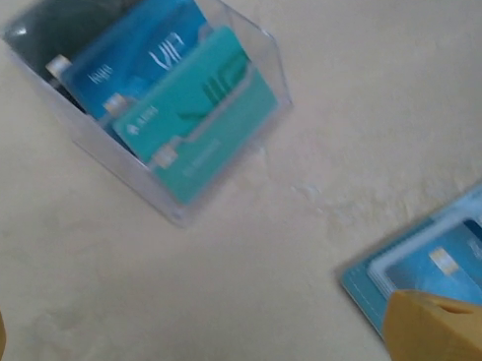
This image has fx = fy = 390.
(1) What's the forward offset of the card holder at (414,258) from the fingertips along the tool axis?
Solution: Approximately 0.076 m
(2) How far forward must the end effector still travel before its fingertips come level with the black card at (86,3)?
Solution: Approximately 0.153 m
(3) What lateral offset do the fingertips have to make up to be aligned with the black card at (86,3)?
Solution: 0.055 m to the left
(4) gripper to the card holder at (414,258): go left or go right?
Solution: Right
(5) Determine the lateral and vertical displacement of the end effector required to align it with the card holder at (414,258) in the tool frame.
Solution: 0.107 m to the right, 0.044 m down
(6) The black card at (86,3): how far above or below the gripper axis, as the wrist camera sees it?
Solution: 0.063 m up
